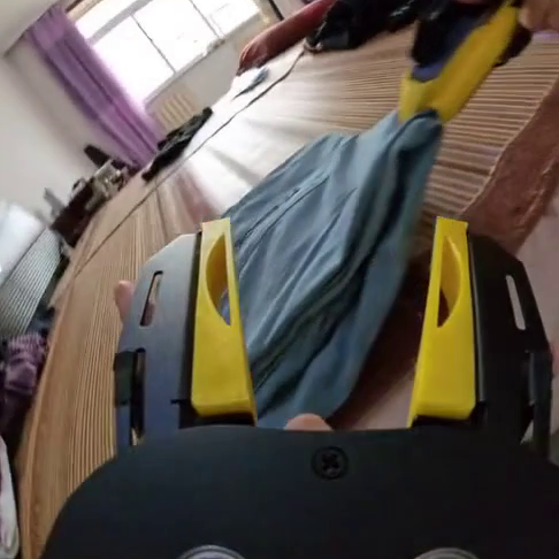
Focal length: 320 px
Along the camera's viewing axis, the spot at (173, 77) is 3.5 metres out.
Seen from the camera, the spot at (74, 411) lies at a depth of 0.6 metres.
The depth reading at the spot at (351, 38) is 0.7 metres.
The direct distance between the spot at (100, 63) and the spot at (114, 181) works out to 1.8 metres.
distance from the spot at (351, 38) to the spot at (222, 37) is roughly 3.7 metres
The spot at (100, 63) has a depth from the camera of 3.0 metres.
